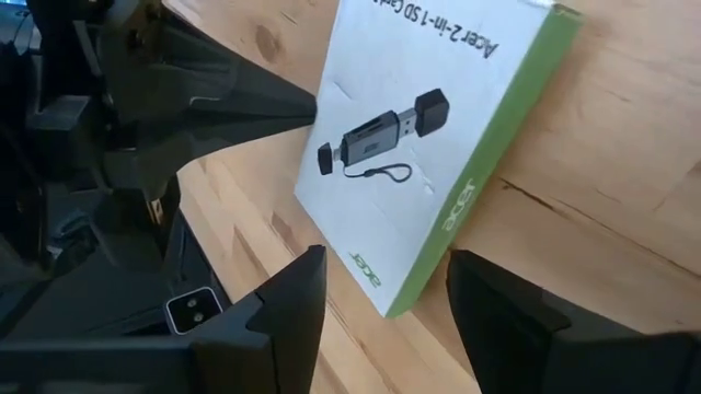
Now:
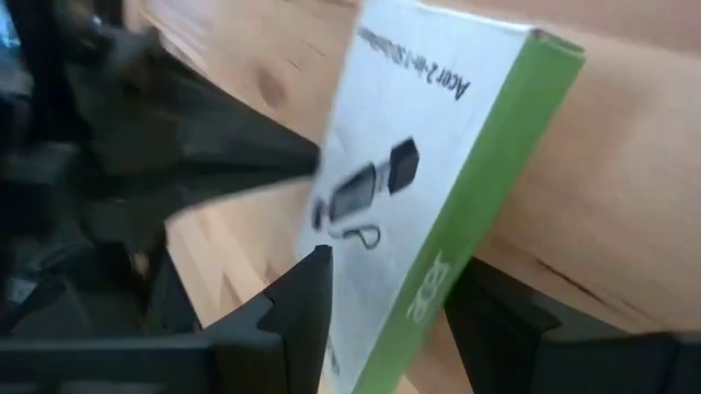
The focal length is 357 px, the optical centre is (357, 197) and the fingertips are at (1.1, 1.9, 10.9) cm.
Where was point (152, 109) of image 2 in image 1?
[156, 62]
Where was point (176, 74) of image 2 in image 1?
[175, 29]
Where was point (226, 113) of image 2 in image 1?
[226, 64]
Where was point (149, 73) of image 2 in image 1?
[149, 27]
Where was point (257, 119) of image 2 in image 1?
[257, 71]
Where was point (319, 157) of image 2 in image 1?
[316, 105]
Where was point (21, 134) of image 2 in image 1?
[39, 85]
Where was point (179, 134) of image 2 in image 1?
[183, 84]
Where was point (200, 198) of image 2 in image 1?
[211, 149]
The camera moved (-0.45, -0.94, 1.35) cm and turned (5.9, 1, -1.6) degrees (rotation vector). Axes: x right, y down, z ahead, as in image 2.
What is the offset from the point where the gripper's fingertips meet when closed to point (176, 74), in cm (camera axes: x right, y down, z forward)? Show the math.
In image 1: (175, 29)
Lens distortion: small, but the parallax is too slight for a reliable depth
Depth by eye ≈ 12.2 cm
Right of the camera = (x - centre x) · depth / focal length = (176 - 357) · 12.2 / 357 = -6.2 cm
Down from the camera = (y - centre y) · depth / focal length = (74 - 197) · 12.2 / 357 = -4.2 cm
From the fingertips = (right, down, depth) - fingertips = (-6.2, -4.2, 12.2) - (1.1, 1.9, 10.9) = (-7.3, -6.1, 1.3) cm
Would closing now pinch that exact spot? no
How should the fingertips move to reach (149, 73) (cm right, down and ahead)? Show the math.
In image 1: (149, 27)
Lens distortion: small, but the parallax is too slight for a reliable depth
Depth by eye ≈ 11.7 cm
Right of the camera = (x - centre x) · depth / focal length = (149 - 357) · 11.7 / 357 = -6.8 cm
Down from the camera = (y - centre y) · depth / focal length = (73 - 197) · 11.7 / 357 = -4.1 cm
From the fingertips = (right, down, depth) - fingertips = (-6.8, -4.1, 11.7) - (1.1, 1.9, 10.9) = (-7.9, -6.0, 0.8) cm
Would closing now pinch that exact spot? no
